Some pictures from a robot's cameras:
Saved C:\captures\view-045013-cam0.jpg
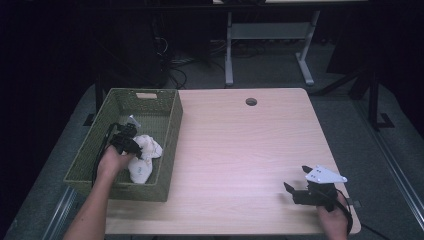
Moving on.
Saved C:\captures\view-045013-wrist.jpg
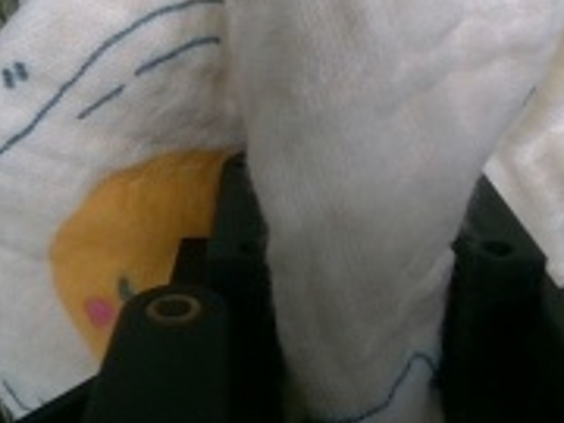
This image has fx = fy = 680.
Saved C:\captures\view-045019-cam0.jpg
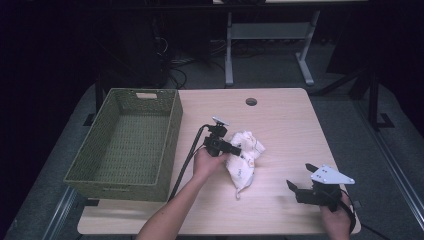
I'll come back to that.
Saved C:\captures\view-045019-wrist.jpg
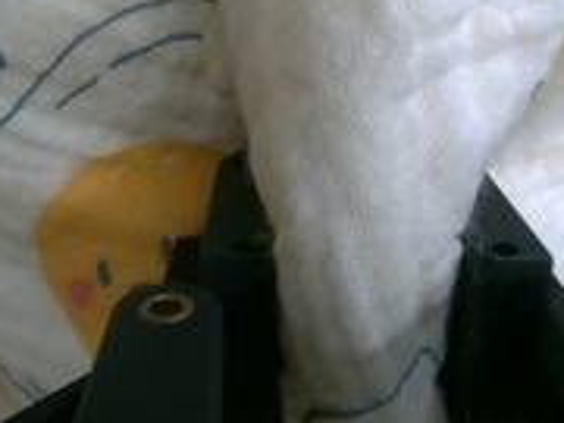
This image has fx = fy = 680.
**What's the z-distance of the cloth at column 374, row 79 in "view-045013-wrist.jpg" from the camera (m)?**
The z-distance from the camera to the cloth at column 374, row 79 in "view-045013-wrist.jpg" is 0.070 m.

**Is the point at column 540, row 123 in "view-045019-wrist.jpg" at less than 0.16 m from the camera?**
Yes.

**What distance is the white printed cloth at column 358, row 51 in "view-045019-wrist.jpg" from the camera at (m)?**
The white printed cloth at column 358, row 51 in "view-045019-wrist.jpg" appears at a camera distance of 0.069 m.

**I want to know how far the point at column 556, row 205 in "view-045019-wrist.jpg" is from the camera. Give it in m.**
The point at column 556, row 205 in "view-045019-wrist.jpg" is at a depth of 0.103 m.

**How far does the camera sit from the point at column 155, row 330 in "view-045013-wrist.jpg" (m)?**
Measured from the camera, the point at column 155, row 330 in "view-045013-wrist.jpg" is 0.070 m away.

